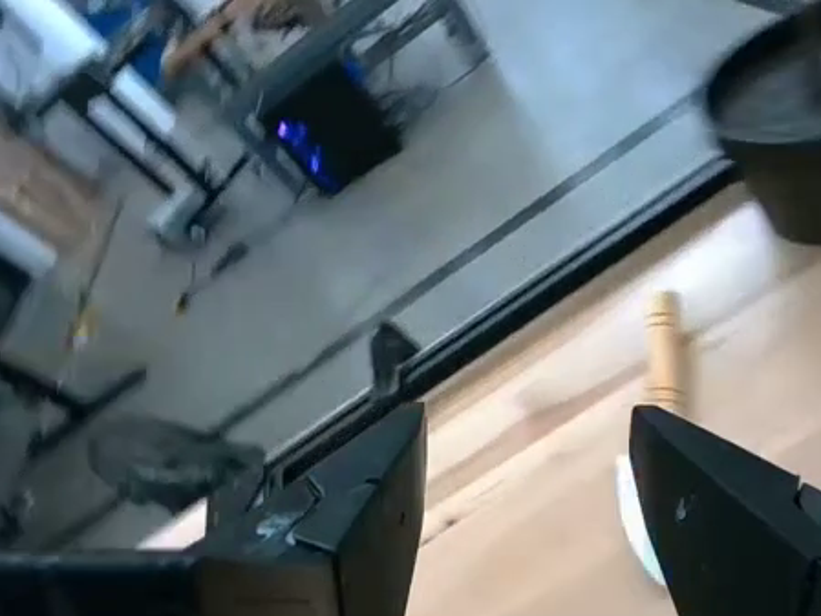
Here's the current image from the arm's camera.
fingertips to the trowel at 664,355	0.29 m
